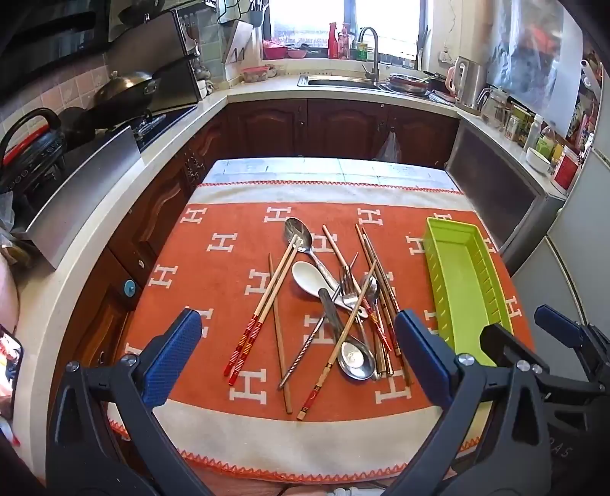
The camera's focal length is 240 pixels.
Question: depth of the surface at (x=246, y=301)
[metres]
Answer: 0.320

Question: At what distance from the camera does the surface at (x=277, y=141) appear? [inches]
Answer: 40.1

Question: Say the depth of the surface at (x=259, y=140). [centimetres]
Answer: 101.6

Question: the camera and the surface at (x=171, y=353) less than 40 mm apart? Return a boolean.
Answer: false

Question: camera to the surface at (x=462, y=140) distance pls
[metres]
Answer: 0.837

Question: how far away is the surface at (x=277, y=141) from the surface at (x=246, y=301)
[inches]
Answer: 34.8

